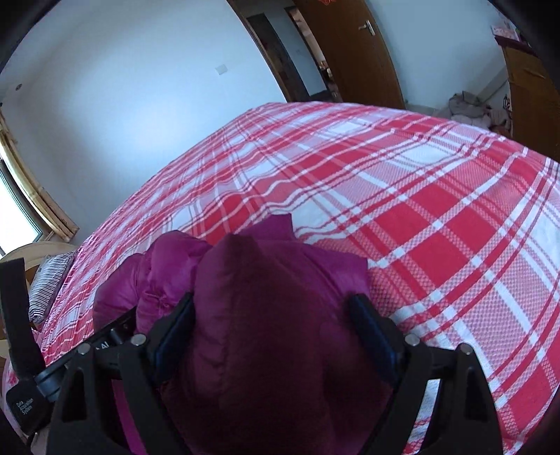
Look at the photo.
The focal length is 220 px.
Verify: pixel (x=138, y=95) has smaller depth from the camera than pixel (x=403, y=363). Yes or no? no
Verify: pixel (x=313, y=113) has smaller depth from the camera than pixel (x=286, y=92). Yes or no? yes
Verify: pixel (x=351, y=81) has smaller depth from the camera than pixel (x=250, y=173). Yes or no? no
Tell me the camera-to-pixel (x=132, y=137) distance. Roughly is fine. about 1.6 meters
